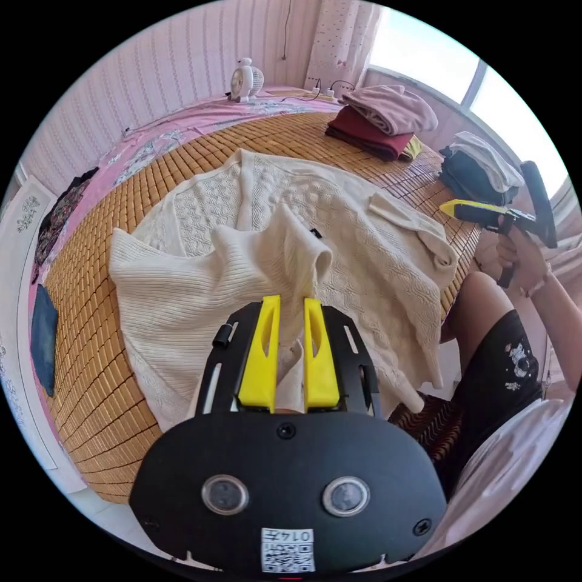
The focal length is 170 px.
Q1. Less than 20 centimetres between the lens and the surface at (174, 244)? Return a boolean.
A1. false

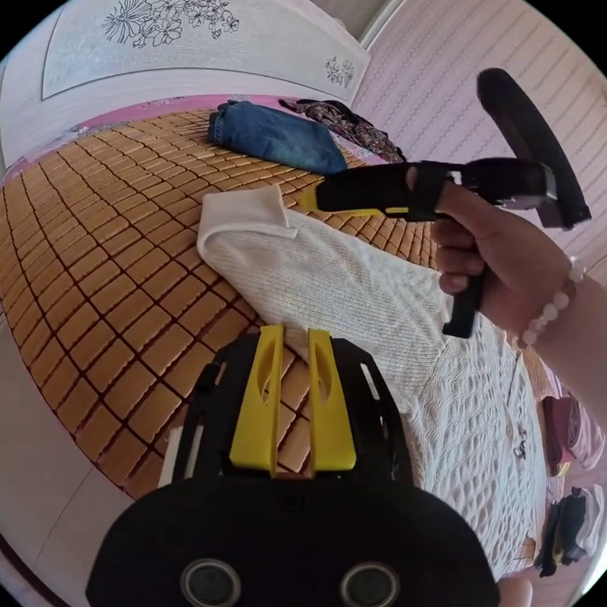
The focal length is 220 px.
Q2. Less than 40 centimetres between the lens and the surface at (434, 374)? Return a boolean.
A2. true

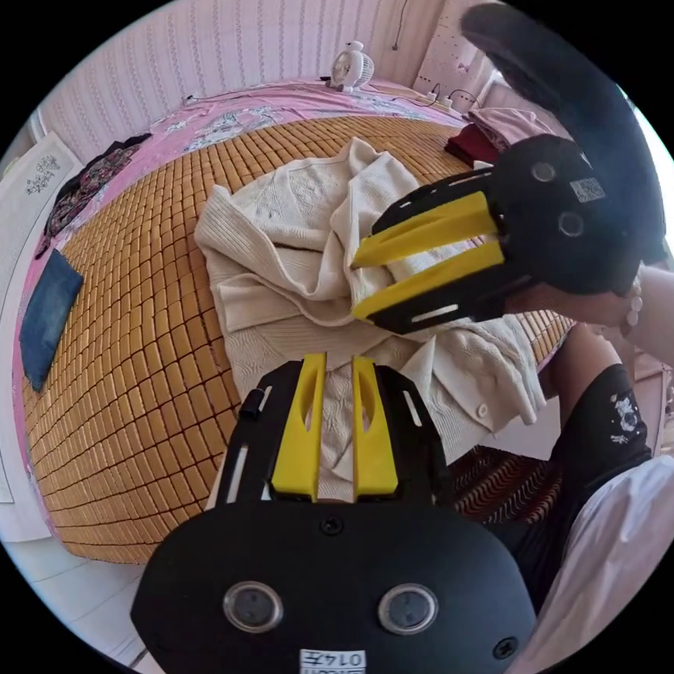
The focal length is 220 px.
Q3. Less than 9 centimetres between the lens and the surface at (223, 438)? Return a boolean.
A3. false

